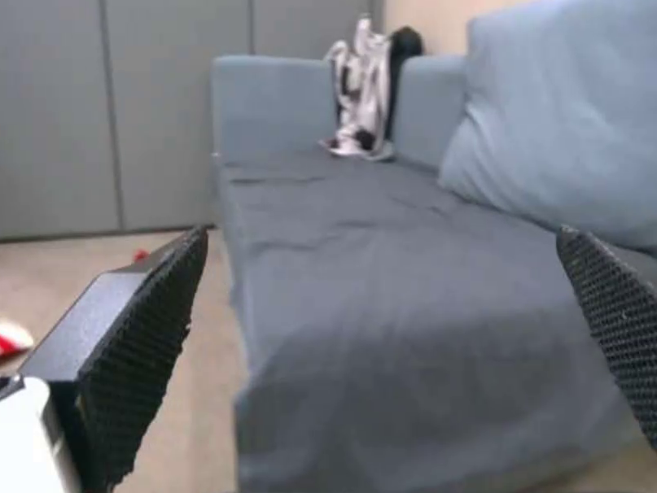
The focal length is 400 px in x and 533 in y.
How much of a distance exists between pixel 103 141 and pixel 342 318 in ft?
4.857

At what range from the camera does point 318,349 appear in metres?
0.449

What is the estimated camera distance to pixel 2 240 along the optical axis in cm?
155.7

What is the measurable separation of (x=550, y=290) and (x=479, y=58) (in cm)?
62.1

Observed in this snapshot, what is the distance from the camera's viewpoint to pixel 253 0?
163.8cm

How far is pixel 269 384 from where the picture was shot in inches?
17.11

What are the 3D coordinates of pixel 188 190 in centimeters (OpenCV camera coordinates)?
(-59.6, -18.0, 172.8)

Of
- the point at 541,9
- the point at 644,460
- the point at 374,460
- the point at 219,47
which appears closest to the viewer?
the point at 374,460

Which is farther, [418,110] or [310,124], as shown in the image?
[310,124]

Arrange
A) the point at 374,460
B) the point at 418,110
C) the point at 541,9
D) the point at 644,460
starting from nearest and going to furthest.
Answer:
1. the point at 374,460
2. the point at 644,460
3. the point at 541,9
4. the point at 418,110

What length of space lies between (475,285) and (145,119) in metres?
1.481

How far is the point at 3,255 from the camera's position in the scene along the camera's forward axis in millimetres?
1456

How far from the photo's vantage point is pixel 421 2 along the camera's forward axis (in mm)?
1507

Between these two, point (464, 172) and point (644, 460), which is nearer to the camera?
point (644, 460)

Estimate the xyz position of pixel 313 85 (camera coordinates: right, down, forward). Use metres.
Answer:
(-0.058, -0.504, 1.655)

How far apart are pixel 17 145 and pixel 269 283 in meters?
1.482

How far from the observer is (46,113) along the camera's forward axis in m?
1.511

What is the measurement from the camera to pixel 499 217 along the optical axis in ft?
2.749

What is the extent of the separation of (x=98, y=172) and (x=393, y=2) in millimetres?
1329

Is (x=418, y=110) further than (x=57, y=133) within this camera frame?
No

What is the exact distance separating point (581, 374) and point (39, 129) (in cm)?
179.3

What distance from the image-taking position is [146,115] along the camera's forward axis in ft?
5.291

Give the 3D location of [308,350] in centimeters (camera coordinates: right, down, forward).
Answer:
(-2.1, 8.6, 44.6)
